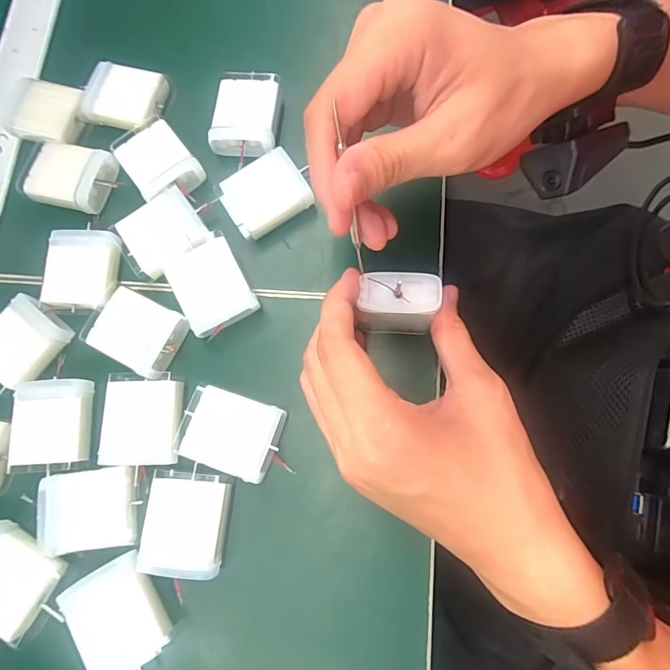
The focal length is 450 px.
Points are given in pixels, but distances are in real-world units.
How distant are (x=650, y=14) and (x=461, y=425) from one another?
21.3cm

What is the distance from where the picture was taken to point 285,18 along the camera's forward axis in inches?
13.23

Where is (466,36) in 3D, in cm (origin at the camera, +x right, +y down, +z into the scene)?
(5.2, -11.7, 17.6)

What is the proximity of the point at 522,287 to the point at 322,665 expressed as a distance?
0.332 meters

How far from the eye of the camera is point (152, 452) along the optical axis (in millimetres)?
244

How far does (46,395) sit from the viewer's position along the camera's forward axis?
0.843 ft

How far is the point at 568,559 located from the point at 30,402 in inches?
11.28

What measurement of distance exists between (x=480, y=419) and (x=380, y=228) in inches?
3.86

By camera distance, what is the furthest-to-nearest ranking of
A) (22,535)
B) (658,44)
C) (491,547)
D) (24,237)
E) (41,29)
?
1. (41,29)
2. (24,237)
3. (22,535)
4. (658,44)
5. (491,547)

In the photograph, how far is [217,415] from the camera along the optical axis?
248 millimetres

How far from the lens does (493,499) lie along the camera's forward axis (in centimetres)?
18.6

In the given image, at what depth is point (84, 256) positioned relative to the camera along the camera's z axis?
0.276 meters

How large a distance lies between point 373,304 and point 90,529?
7.57 inches

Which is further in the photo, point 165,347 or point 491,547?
point 165,347

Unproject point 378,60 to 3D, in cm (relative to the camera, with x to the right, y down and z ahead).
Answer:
(1.6, -10.2, 16.8)

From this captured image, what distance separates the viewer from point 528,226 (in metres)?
0.418

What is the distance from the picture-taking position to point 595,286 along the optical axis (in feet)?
1.273

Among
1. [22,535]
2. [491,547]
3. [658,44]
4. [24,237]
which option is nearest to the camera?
[491,547]

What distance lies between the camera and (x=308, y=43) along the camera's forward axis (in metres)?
0.330

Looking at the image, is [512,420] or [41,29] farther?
[41,29]

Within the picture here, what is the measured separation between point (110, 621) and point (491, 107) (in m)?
0.298

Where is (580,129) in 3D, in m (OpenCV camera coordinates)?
(0.135, -0.113, 0.246)

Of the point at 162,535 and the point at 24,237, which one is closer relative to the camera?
the point at 162,535
